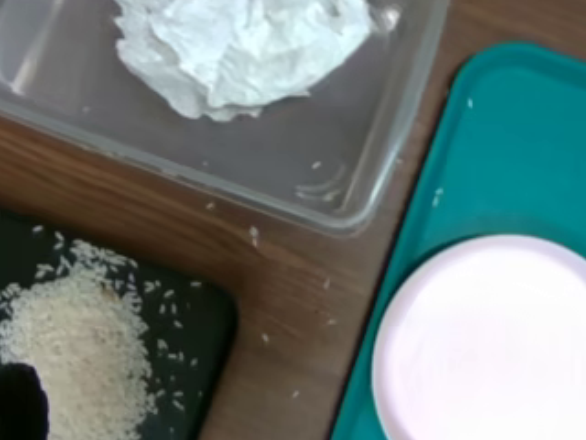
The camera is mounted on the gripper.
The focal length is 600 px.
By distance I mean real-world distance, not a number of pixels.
line length pixel column 77, row 76 to pixel column 321, row 288 - 233 millimetres.
pixel column 286, row 283 distance from viewpoint - 430 millimetres.
viewer distance to pixel column 363, row 292 - 427 millimetres.
depth at pixel column 77, row 76 - 435 millimetres.
lens-to-pixel column 125, row 11 distance - 397 millimetres.
spatial distance pixel column 438, row 259 to pixel column 125, row 11 - 269 millimetres.
camera range to pixel column 321, row 288 - 429 millimetres.
